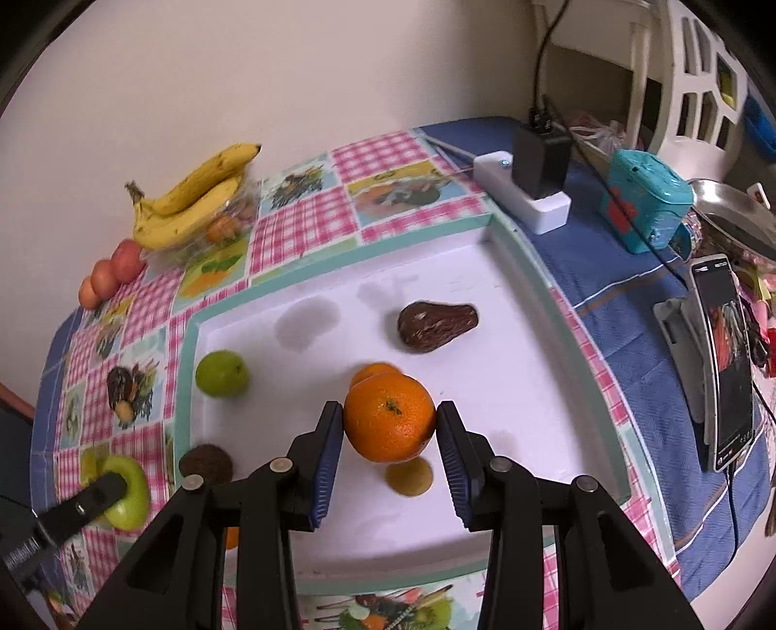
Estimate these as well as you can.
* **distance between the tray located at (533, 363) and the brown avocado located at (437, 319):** 7.4 cm
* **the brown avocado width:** 3.0 cm
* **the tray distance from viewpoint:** 18.2 cm
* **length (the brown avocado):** 5.0 cm
